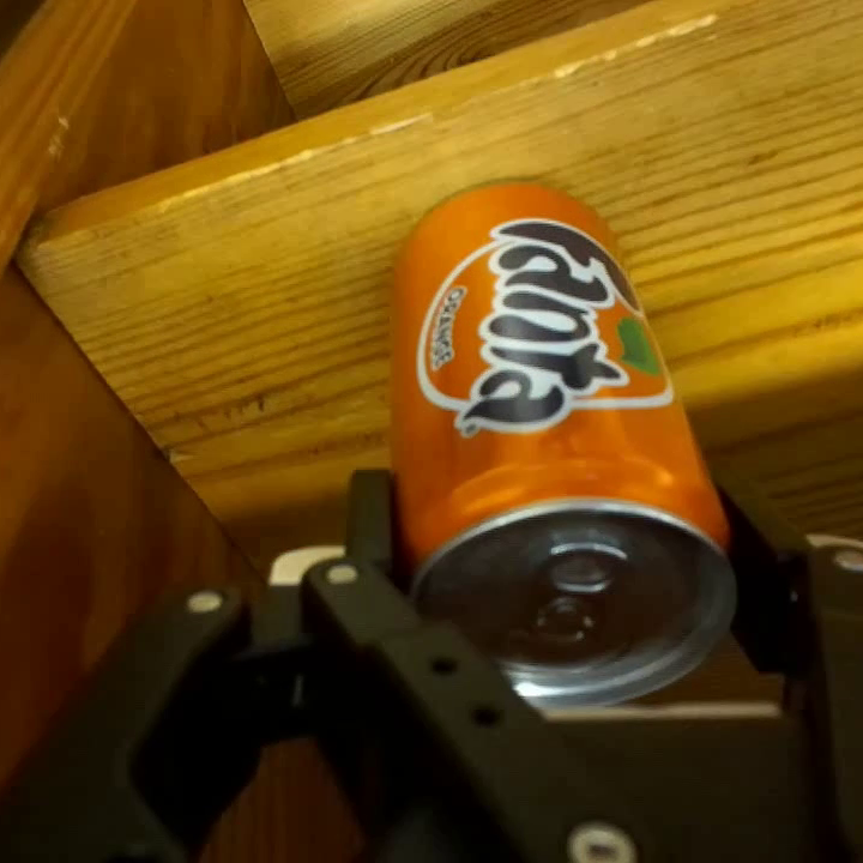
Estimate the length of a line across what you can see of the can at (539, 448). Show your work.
Actual size: about 5.3 cm
Edge pixels: (396, 506), (673, 395)
Size in pixels = sqrt((673 - 396)^2 + (506 - 395)^2) = 298 px
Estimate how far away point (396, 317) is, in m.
0.198
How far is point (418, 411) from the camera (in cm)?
16.4
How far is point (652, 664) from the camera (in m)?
0.153
